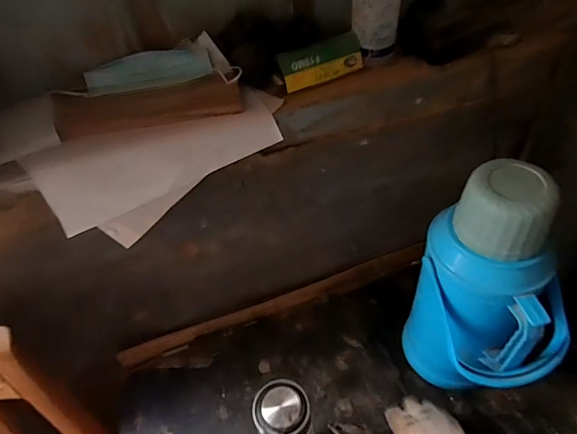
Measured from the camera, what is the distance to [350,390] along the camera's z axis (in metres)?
0.692

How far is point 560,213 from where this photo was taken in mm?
701

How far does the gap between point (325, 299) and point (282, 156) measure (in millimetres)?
345

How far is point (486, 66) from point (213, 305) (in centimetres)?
59.9

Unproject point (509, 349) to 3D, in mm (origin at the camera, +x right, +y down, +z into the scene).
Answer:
(276, 165, 518)

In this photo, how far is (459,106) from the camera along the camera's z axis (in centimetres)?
61.1

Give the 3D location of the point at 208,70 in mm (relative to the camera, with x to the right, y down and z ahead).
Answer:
(-110, -201, 567)

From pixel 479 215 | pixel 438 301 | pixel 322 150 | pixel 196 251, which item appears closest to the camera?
pixel 479 215

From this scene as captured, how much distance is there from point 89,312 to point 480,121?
674 mm

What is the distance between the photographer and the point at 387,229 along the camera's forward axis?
2.481 ft

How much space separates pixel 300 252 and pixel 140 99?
1.196ft

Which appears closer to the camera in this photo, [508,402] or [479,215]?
[479,215]

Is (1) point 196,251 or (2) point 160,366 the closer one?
(1) point 196,251

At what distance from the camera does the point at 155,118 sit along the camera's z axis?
0.541 metres

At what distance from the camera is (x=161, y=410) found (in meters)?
0.693

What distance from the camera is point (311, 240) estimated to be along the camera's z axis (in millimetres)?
728

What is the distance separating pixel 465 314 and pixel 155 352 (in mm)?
537

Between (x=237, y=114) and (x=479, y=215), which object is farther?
(x=237, y=114)

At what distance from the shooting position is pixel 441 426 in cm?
53.3

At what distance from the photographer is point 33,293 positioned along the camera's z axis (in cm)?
57.4

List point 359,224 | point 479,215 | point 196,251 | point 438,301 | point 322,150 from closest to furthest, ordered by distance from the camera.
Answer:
point 479,215
point 438,301
point 322,150
point 196,251
point 359,224

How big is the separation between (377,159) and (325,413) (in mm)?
407

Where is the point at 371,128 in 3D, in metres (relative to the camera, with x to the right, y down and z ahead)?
(0.119, -0.127, 0.594)
